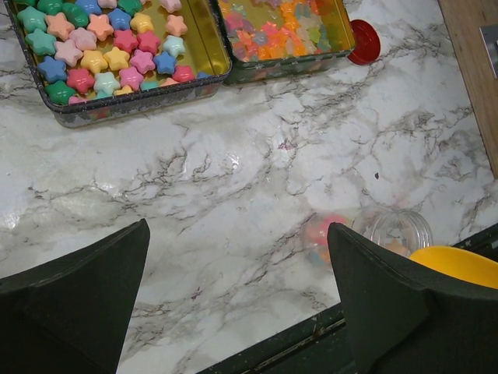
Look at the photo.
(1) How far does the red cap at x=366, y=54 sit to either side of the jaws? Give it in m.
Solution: 0.174 to the right
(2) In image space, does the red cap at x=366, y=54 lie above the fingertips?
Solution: yes
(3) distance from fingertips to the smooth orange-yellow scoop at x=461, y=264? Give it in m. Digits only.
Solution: 0.223
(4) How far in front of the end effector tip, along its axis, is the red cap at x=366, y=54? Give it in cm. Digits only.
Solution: 35.5
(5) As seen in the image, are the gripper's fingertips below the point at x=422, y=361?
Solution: no
